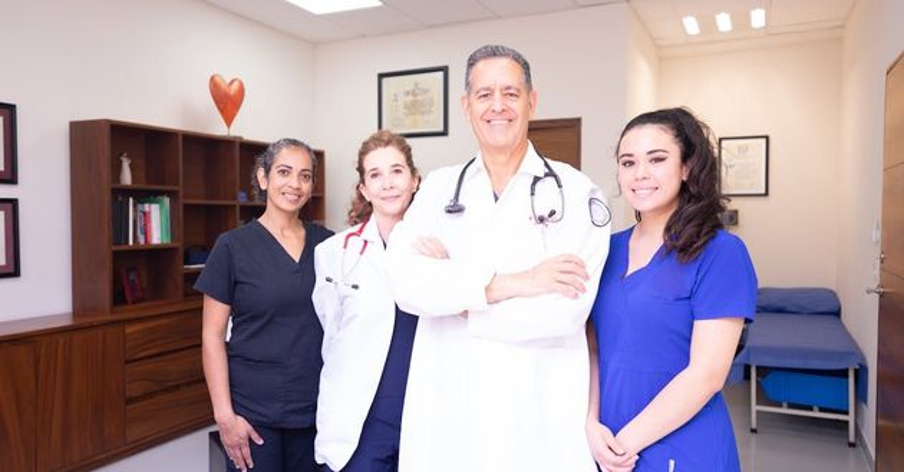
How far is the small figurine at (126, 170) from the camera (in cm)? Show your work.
Opposite edges: (125, 152), (125, 185)
Real size ≈ 19.9 cm
Size in the image = 185 − 152 = 33 px
Focal length ≈ 630 px
Depth = focal length × real size / size in the image = 630 × 19.9 / 33 = 379.9 cm
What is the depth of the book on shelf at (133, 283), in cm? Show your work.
Opposite edges: (125, 267), (132, 304)
Real size ≈ 23.3 cm
Size in the image = √((132 − 125)² + (304 − 267)²) = 38 px
Depth = focal length × real size / size in the image = 630 × 23.3 / 38 = 386.3 cm
